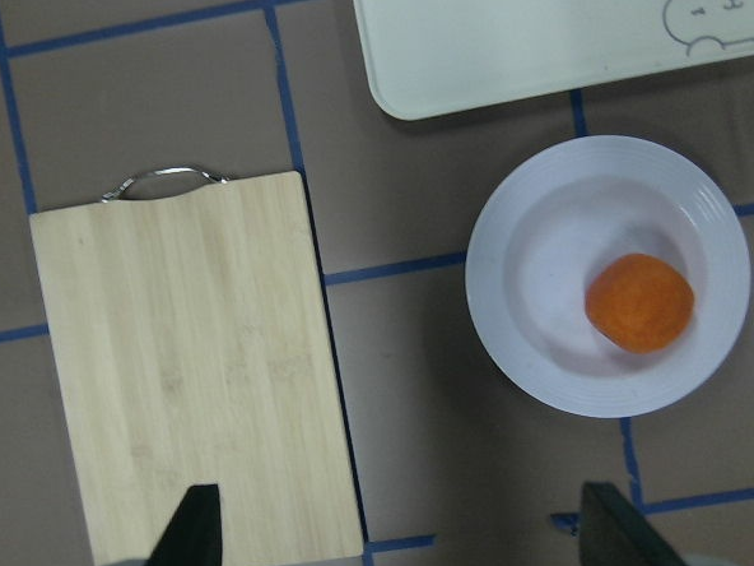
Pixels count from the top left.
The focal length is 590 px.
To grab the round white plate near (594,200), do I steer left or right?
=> Hmm, right.
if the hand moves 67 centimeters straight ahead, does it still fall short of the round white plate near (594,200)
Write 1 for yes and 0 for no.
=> 0
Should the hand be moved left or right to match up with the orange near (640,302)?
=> The orange near (640,302)? right.
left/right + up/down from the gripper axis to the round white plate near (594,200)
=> The gripper should go 18.5 centimeters to the right and 9.0 centimeters up.
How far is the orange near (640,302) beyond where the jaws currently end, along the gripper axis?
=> 28.9 centimeters along the approach axis.
